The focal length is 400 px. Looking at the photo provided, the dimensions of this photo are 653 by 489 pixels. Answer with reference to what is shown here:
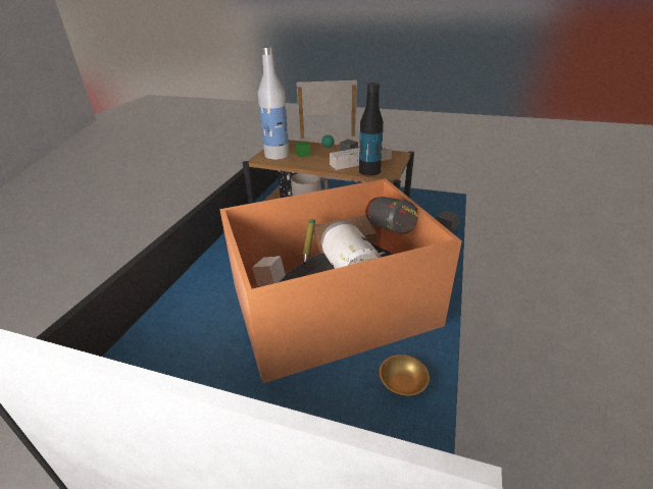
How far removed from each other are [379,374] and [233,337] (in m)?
0.314

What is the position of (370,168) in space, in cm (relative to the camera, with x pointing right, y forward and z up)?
(12.0, 106.7, 20.5)

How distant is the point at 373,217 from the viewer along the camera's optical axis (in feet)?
2.845

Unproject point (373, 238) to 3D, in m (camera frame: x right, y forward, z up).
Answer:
(0.102, 0.854, 0.012)

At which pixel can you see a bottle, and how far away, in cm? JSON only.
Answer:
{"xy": [370, 133], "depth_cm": 101.5}

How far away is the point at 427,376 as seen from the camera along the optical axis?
2.350 feet

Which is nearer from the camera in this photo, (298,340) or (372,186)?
(298,340)

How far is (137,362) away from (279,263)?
34.5 centimetres

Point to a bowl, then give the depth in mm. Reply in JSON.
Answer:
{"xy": [404, 375], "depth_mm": 745}

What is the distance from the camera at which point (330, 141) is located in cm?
124.1

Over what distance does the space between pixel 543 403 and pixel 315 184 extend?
4.207 ft

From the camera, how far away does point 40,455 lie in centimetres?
72.8

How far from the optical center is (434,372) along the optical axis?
75.4cm

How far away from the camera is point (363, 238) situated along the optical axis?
736 mm

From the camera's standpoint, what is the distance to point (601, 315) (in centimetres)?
199.4

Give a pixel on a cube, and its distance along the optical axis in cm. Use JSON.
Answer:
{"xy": [449, 220], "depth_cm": 112.6}

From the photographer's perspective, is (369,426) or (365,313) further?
(365,313)

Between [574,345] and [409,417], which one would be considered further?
[574,345]

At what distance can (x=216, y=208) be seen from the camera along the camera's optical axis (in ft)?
3.859

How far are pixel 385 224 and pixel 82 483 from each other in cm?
76.2
